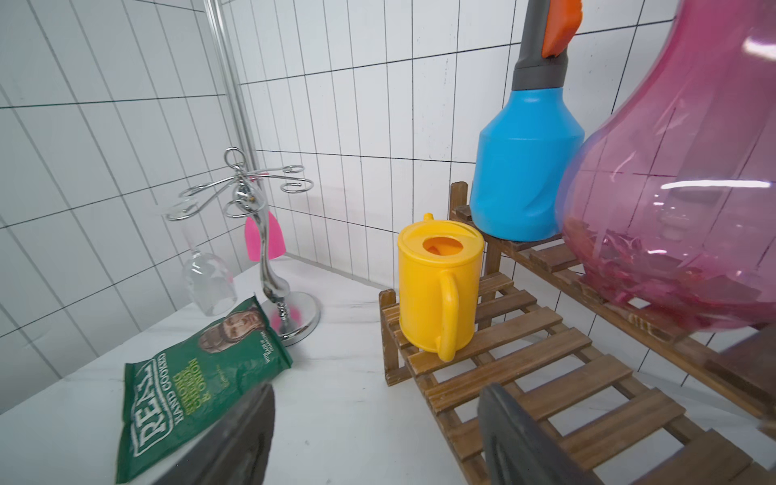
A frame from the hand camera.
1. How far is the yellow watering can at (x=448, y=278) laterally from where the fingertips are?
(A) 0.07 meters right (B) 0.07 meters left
(A) 0.07 meters right
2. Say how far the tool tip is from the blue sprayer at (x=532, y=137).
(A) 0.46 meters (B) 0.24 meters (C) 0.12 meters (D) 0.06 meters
(B) 0.24 meters
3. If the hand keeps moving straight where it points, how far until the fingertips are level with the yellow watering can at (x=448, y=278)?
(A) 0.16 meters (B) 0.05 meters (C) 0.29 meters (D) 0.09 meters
(A) 0.16 meters
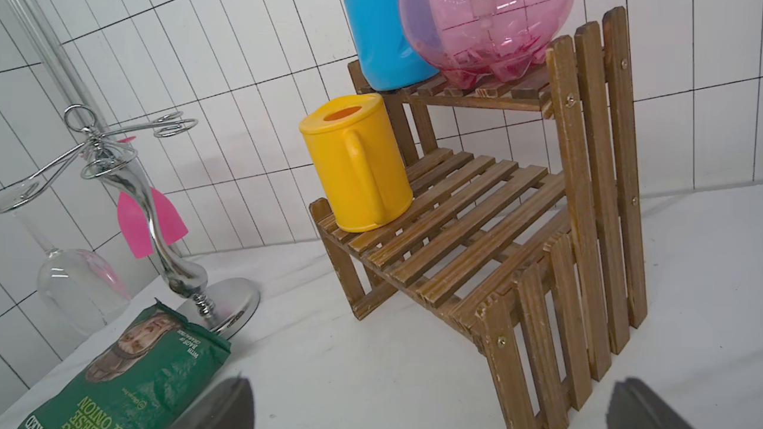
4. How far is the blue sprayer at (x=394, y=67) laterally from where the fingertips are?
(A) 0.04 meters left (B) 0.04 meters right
(A) 0.04 meters left
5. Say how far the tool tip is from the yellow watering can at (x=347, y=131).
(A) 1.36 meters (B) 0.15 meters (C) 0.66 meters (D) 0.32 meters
(D) 0.32 meters
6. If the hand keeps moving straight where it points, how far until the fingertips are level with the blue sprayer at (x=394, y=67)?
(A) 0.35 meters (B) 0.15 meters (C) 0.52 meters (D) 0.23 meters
(A) 0.35 meters
